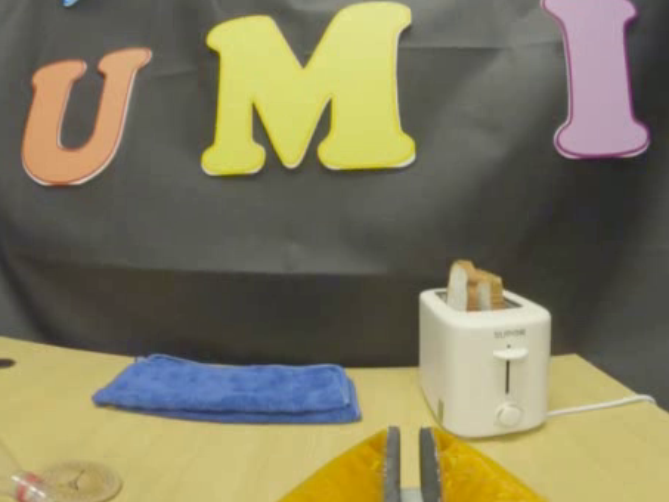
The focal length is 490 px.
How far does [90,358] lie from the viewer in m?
0.795

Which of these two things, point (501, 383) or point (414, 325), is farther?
point (414, 325)

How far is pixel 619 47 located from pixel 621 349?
52.8cm

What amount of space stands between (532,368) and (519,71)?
1.574ft

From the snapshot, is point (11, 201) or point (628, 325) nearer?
point (628, 325)

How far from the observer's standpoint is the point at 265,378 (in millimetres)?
663

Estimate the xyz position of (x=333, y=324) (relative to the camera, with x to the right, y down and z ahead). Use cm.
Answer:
(-0.4, 12.9, 73.8)

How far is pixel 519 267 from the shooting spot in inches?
26.39

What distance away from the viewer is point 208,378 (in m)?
0.665

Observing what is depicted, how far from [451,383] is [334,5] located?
690 mm

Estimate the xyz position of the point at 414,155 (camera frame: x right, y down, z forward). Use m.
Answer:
(0.116, -0.160, 0.688)

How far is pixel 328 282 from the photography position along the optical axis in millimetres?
724

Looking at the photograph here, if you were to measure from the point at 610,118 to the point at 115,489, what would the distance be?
0.800 m

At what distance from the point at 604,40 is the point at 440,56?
25.8 cm

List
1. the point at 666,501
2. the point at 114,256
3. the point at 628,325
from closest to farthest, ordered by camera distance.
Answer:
the point at 666,501 → the point at 628,325 → the point at 114,256

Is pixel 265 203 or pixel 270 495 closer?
pixel 270 495

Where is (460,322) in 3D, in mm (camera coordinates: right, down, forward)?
(126, 84, 469)

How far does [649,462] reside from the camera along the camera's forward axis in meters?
0.347

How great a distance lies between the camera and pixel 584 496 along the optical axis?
1.061 feet

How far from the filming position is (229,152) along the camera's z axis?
0.755m

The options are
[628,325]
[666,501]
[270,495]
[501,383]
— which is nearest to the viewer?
[666,501]

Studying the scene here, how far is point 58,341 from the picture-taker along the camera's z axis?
2.787ft

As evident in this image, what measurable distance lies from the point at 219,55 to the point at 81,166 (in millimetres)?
349
